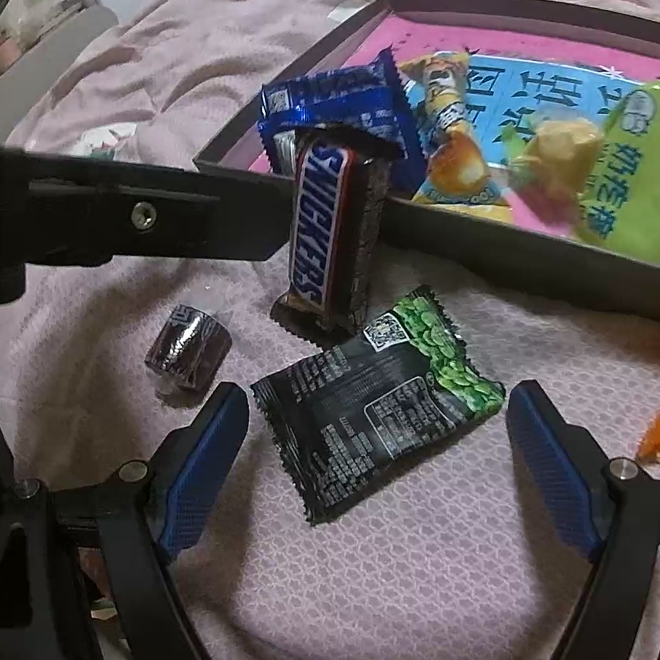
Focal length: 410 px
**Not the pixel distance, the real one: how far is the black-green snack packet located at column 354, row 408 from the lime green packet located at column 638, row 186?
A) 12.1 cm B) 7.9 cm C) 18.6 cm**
A)

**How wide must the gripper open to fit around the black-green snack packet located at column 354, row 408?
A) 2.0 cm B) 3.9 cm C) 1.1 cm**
B)

